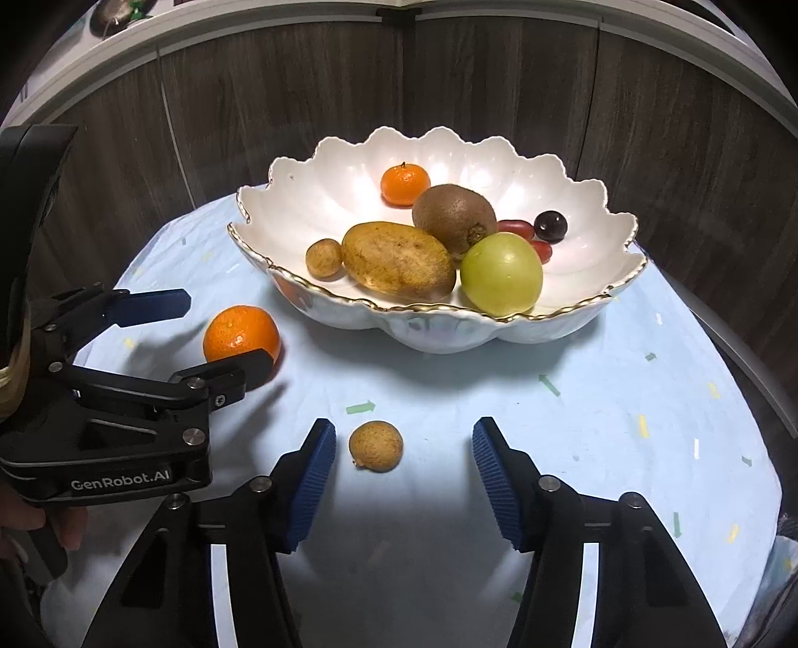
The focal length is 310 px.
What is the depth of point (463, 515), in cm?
11.4
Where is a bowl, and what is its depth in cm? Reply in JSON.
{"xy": [314, 199], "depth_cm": 24.4}
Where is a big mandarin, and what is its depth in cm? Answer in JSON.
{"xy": [239, 329], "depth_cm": 14.1}
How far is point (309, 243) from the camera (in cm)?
21.8
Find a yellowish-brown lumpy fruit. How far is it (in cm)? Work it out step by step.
Pixel: (397, 259)
Opposite edges: (341, 247), (455, 273)
Size in pixels = sqrt((455 - 341)^2 + (273 - 247)^2) = 117 px
Physical size ≈ 6.9 cm
Depth = focal length * physical size / size in pixels = 310 * 6.9 / 117 = 18.3 cm
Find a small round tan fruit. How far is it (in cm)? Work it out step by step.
Pixel: (375, 444)
Opposite edges: (375, 420), (375, 471)
Size in pixels = 471 - 420 = 51 px
Physical size ≈ 2.1 cm
Depth = focal length * physical size / size in pixels = 310 * 2.1 / 51 = 12.8 cm
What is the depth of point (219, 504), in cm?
6.7
